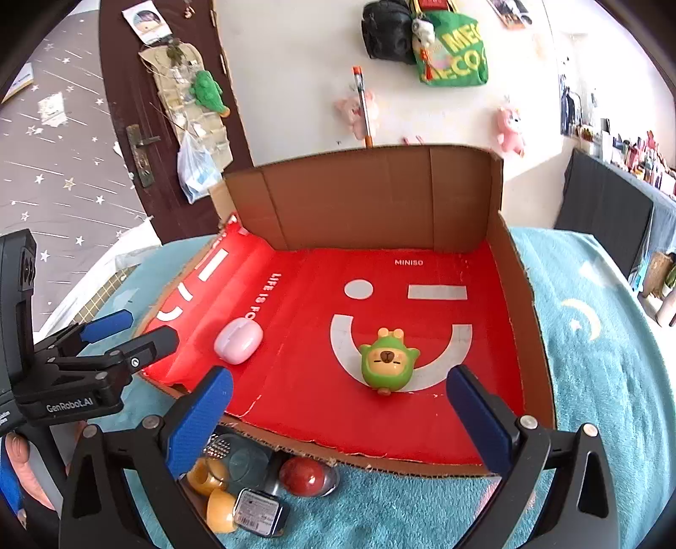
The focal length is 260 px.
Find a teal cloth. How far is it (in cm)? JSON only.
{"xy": [379, 509], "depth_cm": 12.9}
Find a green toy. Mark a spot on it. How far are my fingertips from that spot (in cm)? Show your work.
Where the fingertips would meet: pixel (341, 364), depth ≈ 12.9 cm
Green toy: pixel (388, 361), depth ≈ 18.1 cm
Ahead = object depth − fingertip depth = 18.1 − 12.9 = 5.2 cm
Right of the fingertips ≈ 3.5 cm
Down from the fingertips ≈ 1.3 cm
Distance = √(ahead² + right² + down²) = √(5.2² + 3.5² + 1.3²) = 6.4 cm
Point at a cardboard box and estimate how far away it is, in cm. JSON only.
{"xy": [426, 197], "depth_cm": 27.2}
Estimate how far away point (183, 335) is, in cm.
26.0
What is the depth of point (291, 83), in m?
0.987
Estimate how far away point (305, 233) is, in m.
0.359
